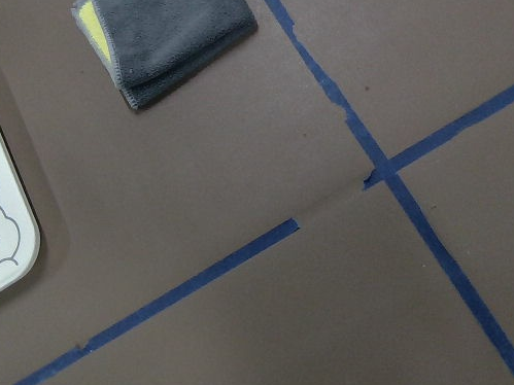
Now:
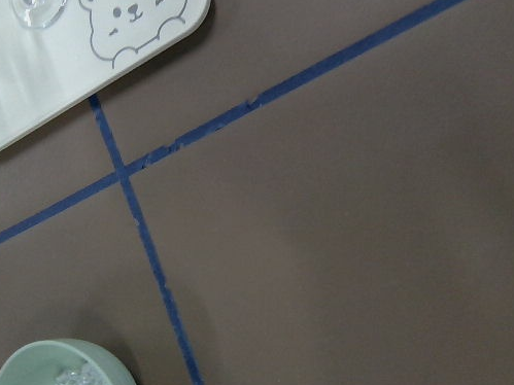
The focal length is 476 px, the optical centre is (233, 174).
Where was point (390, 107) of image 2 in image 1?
[210, 355]
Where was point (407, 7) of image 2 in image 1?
[216, 255]
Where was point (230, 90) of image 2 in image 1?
[62, 334]
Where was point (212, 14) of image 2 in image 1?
[44, 256]
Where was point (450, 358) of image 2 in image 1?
out of view
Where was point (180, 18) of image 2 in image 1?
[13, 259]
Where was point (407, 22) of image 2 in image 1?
[217, 269]
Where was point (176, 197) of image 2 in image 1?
out of view
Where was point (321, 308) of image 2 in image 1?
out of view
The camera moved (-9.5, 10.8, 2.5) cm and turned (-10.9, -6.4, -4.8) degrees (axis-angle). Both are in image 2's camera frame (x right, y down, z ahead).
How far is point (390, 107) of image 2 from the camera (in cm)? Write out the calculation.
Same point in image 1: (210, 355)
Lens distortion: small
Corrected for the turn = (210, 355) rotated by (10.9, 6.4, 4.8) degrees = (253, 257)
Shift in y = 257 - 107 = 150 px
Pixels from centre = 257 - 174 = 83 px
Depth = (focal length · move down - pixels from centre · move ahead) / shift = (476 · 10.8 - 83 · 2.5) / 150 = (5140.8 - 207.5) / 150 = 4933.3 / 150 = 32.9 cm
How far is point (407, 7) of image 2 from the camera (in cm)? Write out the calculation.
Same point in image 1: (216, 255)
Lens distortion: small
Corrected for the turn = (216, 255) rotated by (10.9, 6.4, 4.8) degrees = (266, 164)
Shift in y = 164 - 7 = 157 px
Pixels from centre = 164 - 174 = -10 px
Depth = (focal length · move down - pixels from centre · move ahead) / shift = (476 · 10.8 - (-10) · 2.5) / 157 = (5140.8 - (-25)) / 157 = 5165.8 / 157 = 32.9 cm
